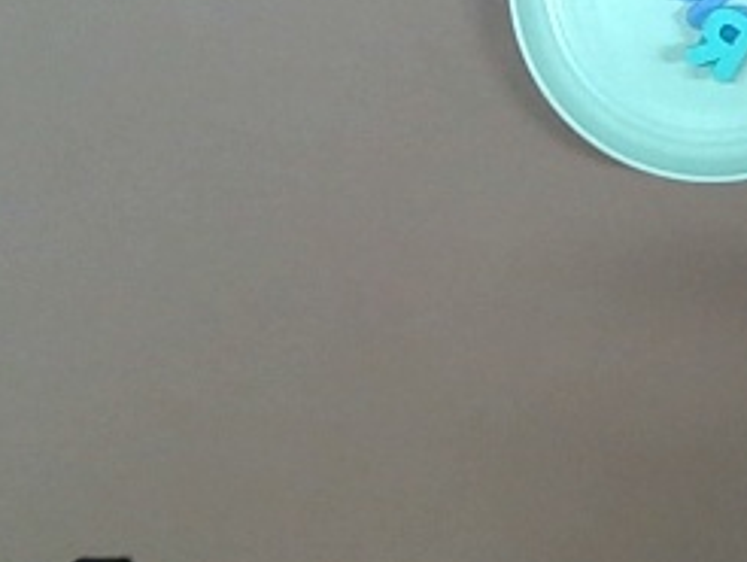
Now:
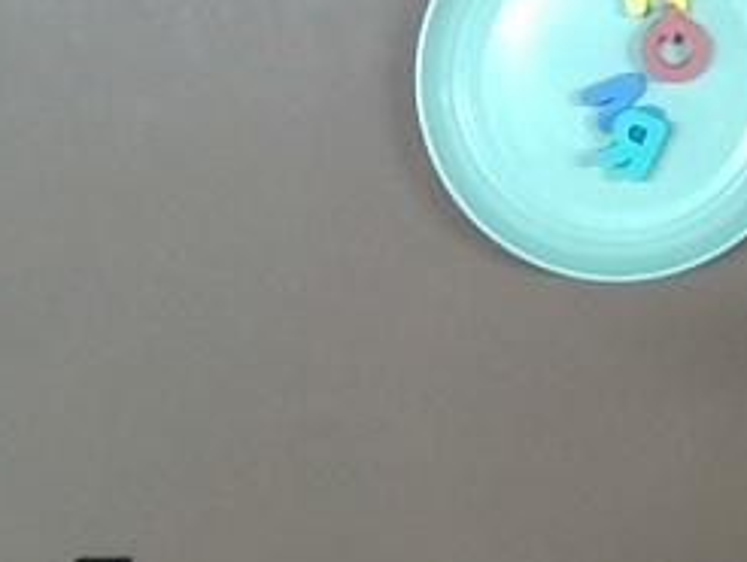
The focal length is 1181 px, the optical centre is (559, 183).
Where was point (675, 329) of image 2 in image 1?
[740, 234]
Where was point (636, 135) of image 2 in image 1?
[727, 34]
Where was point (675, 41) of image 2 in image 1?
out of view
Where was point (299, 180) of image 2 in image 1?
[374, 47]
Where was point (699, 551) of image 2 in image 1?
[738, 454]
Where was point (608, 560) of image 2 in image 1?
[647, 454]
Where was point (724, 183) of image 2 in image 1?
out of view
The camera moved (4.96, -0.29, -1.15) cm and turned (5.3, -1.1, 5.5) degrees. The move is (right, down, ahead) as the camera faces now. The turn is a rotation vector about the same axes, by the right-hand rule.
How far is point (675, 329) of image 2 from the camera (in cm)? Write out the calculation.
Same point in image 1: (740, 234)
Lens distortion: small
Corrected for the turn = (740, 234) rotated by (-5.3, 1.1, -5.5) degrees = (774, 325)
Parallax in x = 774 - 675 = 99 px
Pixels from centre = 774 - 559 = 215 px
Depth = (focal length * move right - pixels from centre * move ahead) / parallax = (1181 * 4.96 - 215 * (-1.15)) / 99 = (5857.76 - (-247.25)) / 99 = 6105.01 / 99 = 61.7 cm
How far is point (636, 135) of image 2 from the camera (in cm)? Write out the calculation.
Same point in image 1: (727, 34)
Lens distortion: small
Corrected for the turn = (727, 34) rotated by (-5.3, 1.1, -5.5) degrees = (739, 127)
Parallax in x = 739 - 636 = 103 px
Pixels from centre = 739 - 559 = 180 px
Depth = (focal length * move right - pixels from centre * move ahead) / parallax = (1181 * 4.96 - 180 * (-1.15)) / 103 = (5857.76 - (-207)) / 103 = 6064.76 / 103 = 58.9 cm
